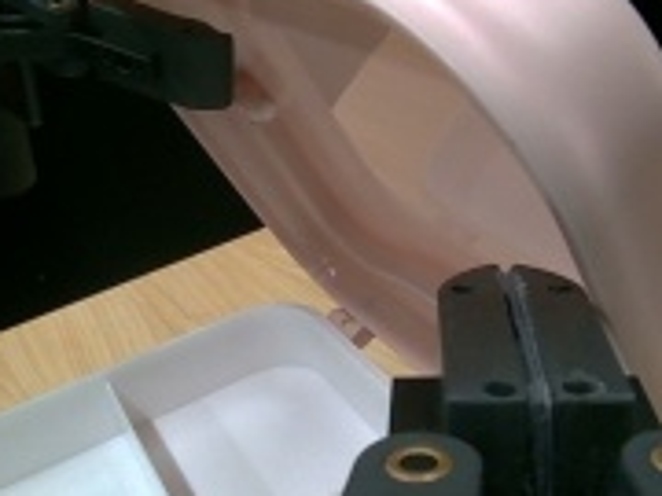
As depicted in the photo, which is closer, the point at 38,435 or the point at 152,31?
the point at 152,31

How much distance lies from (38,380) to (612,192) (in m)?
0.521

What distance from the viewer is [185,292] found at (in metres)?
0.614

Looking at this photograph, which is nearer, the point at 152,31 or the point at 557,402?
the point at 557,402

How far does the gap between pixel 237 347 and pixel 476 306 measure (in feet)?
0.740

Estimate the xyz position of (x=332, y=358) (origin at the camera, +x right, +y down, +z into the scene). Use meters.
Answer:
(0.002, 0.042, 0.303)

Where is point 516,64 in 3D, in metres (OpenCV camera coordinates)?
(0.020, -0.020, 0.086)

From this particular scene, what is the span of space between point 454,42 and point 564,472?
47 millimetres

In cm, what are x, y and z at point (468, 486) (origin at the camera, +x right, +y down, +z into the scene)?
(1.1, 2.0, 6.5)

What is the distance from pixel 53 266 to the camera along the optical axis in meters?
1.171

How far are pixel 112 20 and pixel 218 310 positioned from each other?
0.373 metres

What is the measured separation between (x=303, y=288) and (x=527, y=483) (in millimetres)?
513

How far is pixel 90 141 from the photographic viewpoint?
3.760ft

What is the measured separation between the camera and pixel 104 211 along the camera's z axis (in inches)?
46.56

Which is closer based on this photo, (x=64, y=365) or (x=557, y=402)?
(x=557, y=402)

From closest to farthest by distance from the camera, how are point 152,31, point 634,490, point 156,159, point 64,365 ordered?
point 634,490, point 152,31, point 64,365, point 156,159

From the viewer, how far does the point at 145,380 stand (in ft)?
1.005

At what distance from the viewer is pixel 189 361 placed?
1.025ft

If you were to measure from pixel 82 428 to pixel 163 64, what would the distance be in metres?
0.141

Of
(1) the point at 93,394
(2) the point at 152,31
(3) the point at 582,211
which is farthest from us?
(1) the point at 93,394

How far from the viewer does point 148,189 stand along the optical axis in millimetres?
1201

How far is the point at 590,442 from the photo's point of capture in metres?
0.075

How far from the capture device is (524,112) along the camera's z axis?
85 millimetres
